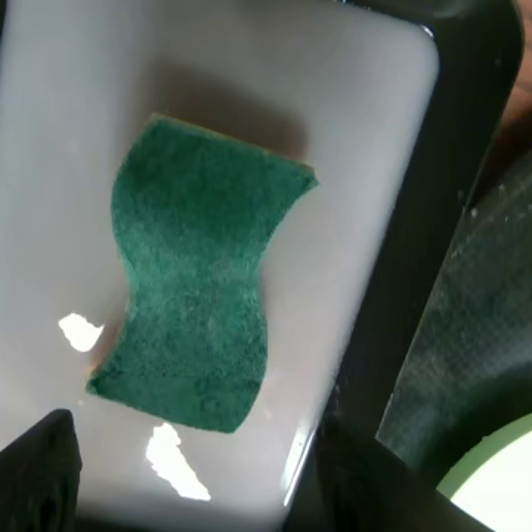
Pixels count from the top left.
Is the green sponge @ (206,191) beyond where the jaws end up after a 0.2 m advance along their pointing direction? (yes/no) No
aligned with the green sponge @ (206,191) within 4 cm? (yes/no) Yes
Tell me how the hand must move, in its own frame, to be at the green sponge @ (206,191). 0.003 m right, 0.021 m up and 0.096 m forward
